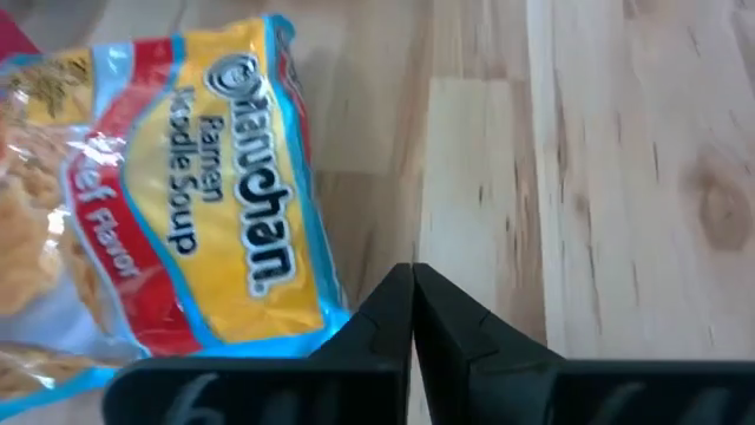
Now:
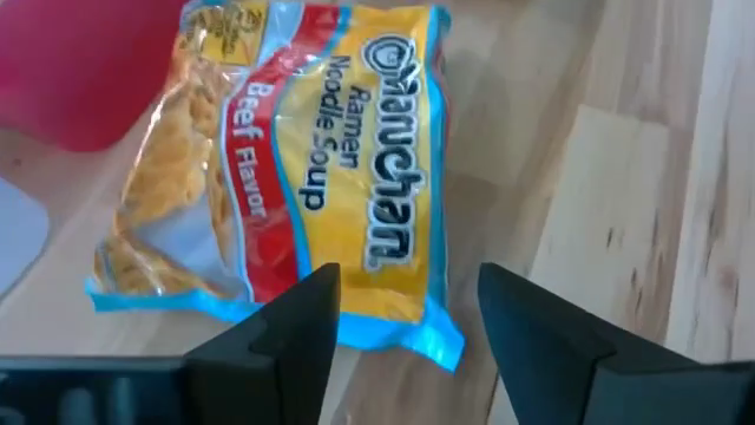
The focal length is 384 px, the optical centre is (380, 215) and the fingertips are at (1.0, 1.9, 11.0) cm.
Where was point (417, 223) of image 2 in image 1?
[293, 237]
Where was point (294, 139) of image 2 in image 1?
[149, 188]
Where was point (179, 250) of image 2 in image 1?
[52, 337]
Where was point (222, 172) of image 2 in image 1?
[79, 243]
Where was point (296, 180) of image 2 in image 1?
[162, 228]
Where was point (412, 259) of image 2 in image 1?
[296, 272]
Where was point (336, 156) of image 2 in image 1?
[198, 193]
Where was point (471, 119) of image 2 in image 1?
[335, 116]
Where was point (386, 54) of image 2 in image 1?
[230, 75]
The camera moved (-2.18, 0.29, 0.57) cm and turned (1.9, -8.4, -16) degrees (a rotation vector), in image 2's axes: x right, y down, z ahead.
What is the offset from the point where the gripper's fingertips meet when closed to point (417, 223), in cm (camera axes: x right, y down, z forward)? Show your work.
Same point in image 1: (293, 237)
Lens distortion: small
Corrected for the turn = (293, 237) rotated by (-1.9, 8.4, 16) degrees = (346, 232)
Shift in x = 346 - 417 = -71 px
Pixels from centre = 346 - 380 = -34 px
Depth = (focal length * move right - pixels from centre * move ahead) / shift = (384 * (-2.18) - (-34) * 0.57) / (-71) = (-837.12 - (-19.38)) / (-71) = -817.74 / (-71) = 11.5 cm
Right of the camera = (x - centre x) * depth / focal length = (417 - 380) * 11.5 / 384 = 1.1 cm
Down from the camera = (y - centre y) * depth / focal length = (223 - 215) * 11.5 / 384 = 0.2 cm
From the fingertips = (right, down, depth) - fingertips = (1.1, 0.2, 11.5) - (1.0, 1.9, 11.0) = (0.1, -1.7, 0.5) cm
Is that point where the fingertips would close? maybe
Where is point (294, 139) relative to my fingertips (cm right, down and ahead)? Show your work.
Same point in image 1: (149, 188)
Lens distortion: small
Corrected for the turn = (149, 188) rotated by (-1.9, 8.4, 16) degrees = (233, 152)
Shift in x = 233 - 294 = -61 px
Pixels from centre = 233 - 380 = -147 px
Depth = (focal length * move right - pixels from centre * move ahead) / shift = (384 * (-2.18) - (-147) * 0.57) / (-61) = (-837.12 - (-83.79)) / (-61) = -753.33 / (-61) = 12.3 cm
Right of the camera = (x - centre x) * depth / focal length = (294 - 380) * 12.3 / 384 = -2.8 cm
Down from the camera = (y - centre y) * depth / focal length = (139 - 215) * 12.3 / 384 = -2.4 cm
From the fingertips = (right, down, depth) - fingertips = (-2.8, -2.4, 12.3) - (1.0, 1.9, 11.0) = (-3.8, -4.3, 1.3) cm
Is that point where the fingertips would close? no
